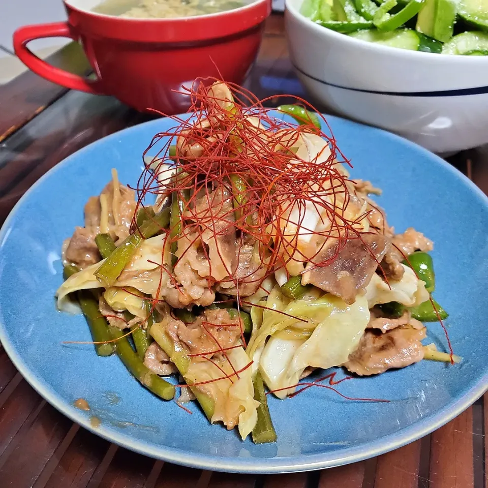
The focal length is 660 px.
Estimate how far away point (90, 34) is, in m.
0.394
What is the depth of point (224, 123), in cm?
32.9
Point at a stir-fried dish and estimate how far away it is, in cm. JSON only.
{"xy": [249, 264], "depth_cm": 31.0}
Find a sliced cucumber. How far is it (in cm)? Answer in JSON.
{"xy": [391, 38], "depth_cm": 38.8}
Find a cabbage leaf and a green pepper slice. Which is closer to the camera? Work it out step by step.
Cabbage leaf: pixel (316, 345), depth ≈ 29.7 cm
Green pepper slice: pixel (301, 115), depth ≈ 38.9 cm
Depths: 29.7 < 38.9
Answer: cabbage leaf
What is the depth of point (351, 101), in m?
0.403
